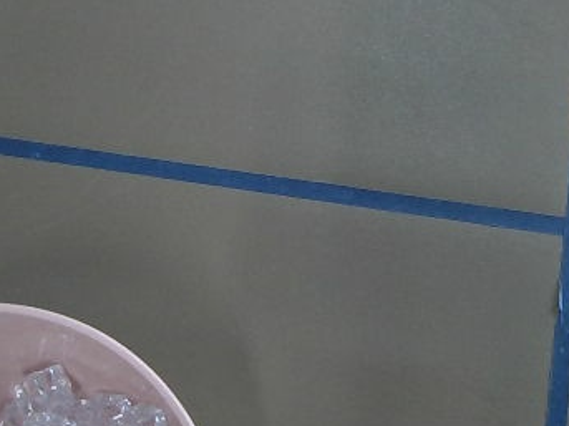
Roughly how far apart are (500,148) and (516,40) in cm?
6.5

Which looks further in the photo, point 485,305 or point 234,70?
point 234,70

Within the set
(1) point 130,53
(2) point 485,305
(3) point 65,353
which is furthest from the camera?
(1) point 130,53

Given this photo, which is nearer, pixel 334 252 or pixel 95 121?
pixel 334 252

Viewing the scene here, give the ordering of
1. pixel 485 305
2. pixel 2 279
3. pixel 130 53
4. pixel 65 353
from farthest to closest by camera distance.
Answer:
pixel 130 53, pixel 2 279, pixel 485 305, pixel 65 353

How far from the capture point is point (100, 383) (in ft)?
1.17

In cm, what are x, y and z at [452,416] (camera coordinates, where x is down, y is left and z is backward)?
(10.0, -8.2, -36.9)

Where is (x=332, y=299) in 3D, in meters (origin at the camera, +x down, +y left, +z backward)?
(0.044, -0.025, -0.392)

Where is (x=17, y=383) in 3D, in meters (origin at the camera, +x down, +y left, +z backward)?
(0.079, 0.123, -0.362)

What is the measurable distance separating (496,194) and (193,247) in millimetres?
162

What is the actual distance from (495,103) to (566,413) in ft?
0.55

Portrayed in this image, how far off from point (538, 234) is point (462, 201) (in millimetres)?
43

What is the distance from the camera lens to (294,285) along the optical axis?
396 millimetres

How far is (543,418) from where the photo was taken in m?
0.36

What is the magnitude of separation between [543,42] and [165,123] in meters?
0.21

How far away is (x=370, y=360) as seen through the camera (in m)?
0.38

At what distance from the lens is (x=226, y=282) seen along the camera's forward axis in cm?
40.0

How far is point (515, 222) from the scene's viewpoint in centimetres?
39.3

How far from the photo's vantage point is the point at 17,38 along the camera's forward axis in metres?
0.45

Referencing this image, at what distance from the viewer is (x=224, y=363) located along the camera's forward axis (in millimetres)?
389

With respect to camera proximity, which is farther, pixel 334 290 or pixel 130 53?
pixel 130 53

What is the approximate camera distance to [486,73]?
1.372 ft

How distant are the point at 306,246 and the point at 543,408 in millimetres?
144
